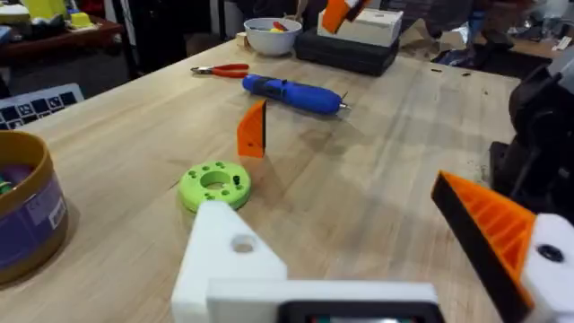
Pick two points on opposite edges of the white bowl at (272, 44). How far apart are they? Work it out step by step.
Real size ≈ 12.5 cm
Edge pixels: (247, 36), (296, 36)
Apparent size = 296 - 247 = 49 px
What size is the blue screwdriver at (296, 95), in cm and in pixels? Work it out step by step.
Real size ≈ 21.6 cm
Edge pixels: (242, 84), (349, 106)
Apparent size = √((349 - 242)² + (106 - 84)²) = 109 px
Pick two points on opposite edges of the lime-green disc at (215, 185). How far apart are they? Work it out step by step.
Real size ≈ 8.7 cm
Edge pixels: (178, 188), (250, 183)
Apparent size = √((250 - 178)² + (188 - 183)²) = 72 px
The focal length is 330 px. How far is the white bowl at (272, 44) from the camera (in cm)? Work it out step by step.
Distance from the camera = focal length × real size / apparent size = 330 × 12.5 / 49 = 84.2 cm
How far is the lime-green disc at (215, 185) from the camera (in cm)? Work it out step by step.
Distance from the camera = focal length × real size / apparent size = 330 × 8.7 / 72 = 39.9 cm
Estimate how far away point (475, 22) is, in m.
1.450
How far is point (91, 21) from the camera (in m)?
1.468
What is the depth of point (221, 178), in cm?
43.1
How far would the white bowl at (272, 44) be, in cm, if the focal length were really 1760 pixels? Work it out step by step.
Distance from the camera = focal length × real size / apparent size = 1760 × 12.5 / 49 = 449.0 cm
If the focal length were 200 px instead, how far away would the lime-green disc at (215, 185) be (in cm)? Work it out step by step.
Distance from the camera = focal length × real size / apparent size = 200 × 8.7 / 72 = 24.2 cm
